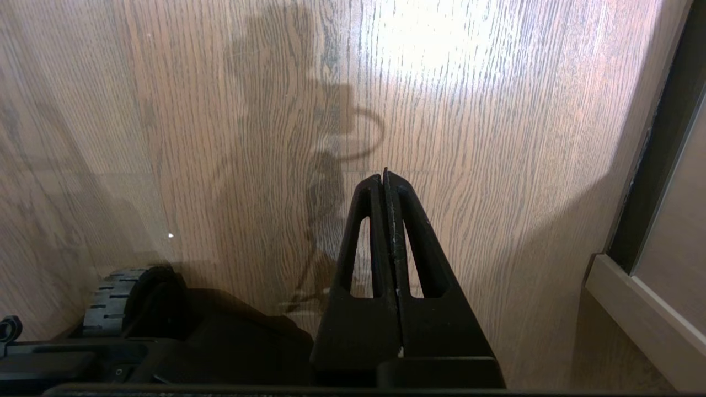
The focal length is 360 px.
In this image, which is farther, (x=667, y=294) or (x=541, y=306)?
(x=541, y=306)

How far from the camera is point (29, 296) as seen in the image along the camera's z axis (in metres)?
0.570

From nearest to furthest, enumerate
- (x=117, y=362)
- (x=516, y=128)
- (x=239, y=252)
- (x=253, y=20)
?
(x=117, y=362)
(x=253, y=20)
(x=516, y=128)
(x=239, y=252)

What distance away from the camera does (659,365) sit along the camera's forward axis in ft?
1.275

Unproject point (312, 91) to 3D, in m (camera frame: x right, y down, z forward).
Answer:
(-0.045, -0.128, 0.430)

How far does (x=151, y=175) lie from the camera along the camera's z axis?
478mm

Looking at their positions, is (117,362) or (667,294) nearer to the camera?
(117,362)

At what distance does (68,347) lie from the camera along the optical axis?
364 millimetres

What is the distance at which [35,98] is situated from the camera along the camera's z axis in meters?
0.441

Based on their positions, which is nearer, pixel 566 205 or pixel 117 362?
pixel 117 362

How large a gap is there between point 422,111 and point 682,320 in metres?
0.375

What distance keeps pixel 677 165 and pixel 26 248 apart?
885mm

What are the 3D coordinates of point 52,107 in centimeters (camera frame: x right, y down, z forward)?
(-37.6, -11.2, 44.5)

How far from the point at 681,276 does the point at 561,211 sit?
5.83 inches

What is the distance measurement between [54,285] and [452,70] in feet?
2.222

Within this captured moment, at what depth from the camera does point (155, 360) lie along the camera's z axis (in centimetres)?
34.0

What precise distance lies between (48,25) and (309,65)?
0.303 meters

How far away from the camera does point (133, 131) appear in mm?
455

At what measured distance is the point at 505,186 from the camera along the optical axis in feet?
1.564

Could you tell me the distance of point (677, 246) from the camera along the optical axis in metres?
0.389

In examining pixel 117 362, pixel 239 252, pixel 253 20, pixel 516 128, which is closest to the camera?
pixel 117 362

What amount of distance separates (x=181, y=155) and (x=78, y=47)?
6.51 inches

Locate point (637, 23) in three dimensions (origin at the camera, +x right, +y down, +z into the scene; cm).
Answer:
(33.5, -19.8, 39.8)
